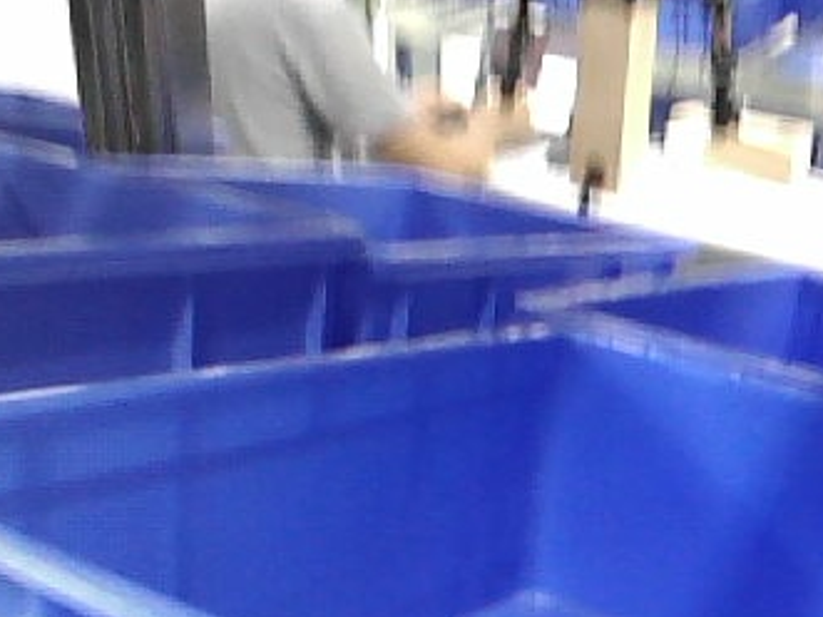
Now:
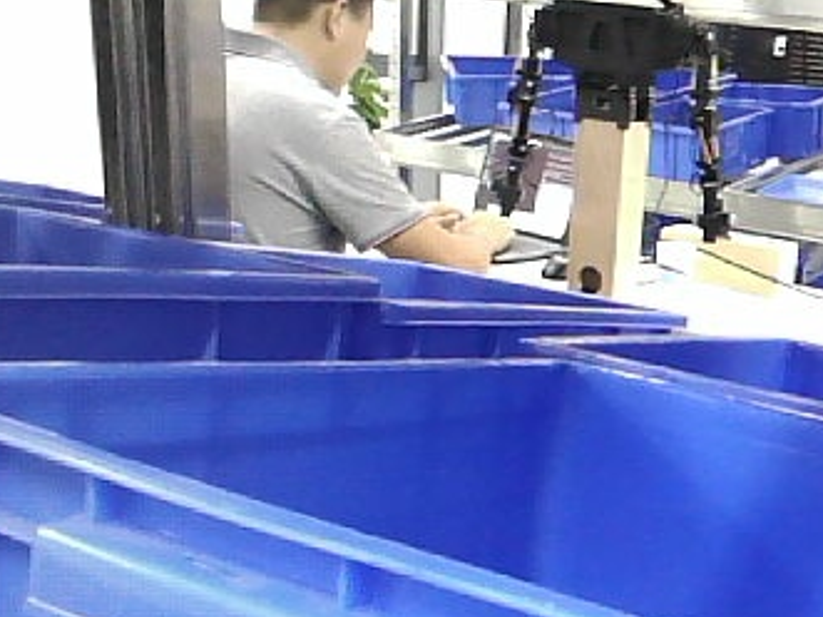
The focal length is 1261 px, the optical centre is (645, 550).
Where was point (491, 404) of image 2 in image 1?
[483, 384]
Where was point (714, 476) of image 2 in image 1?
[719, 459]
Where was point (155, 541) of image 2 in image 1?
out of view
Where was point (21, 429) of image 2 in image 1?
out of view
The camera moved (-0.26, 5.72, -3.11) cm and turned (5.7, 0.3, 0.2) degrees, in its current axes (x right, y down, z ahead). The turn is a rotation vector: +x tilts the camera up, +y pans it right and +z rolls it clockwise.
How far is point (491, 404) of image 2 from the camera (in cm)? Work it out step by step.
Match in image 1: (483, 384)
Lens distortion: small
With the camera's turn undone = (483, 384) rotated by (-5.7, -0.3, -0.2) degrees = (477, 511)
Disparity in y = 511 − 404 = 107 px
Pixels from centre = 511 − 550 = -39 px
Depth = (focal length × move down − pixels from centre × move ahead) ÷ disparity = (1261 × 5.72 − (-39) × (-3.11)) ÷ 107 = (7212.92 − 121.29) ÷ 107 = 7091.63 ÷ 107 = 66.3 cm
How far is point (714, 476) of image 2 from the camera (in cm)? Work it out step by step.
Match in image 1: (719, 459)
Lens distortion: small
With the camera's turn undone = (719, 459) rotated by (-5.7, -0.3, -0.2) degrees = (712, 584)
Disparity in y = 584 − 476 = 108 px
Pixels from centre = 584 − 550 = 34 px
Depth = (focal length × move down − pixels from centre × move ahead) ÷ disparity = (1261 × 5.72 − 34 × (-3.11)) ÷ 108 = (7212.92 − (-105.74)) ÷ 108 = 7318.66 ÷ 108 = 67.8 cm
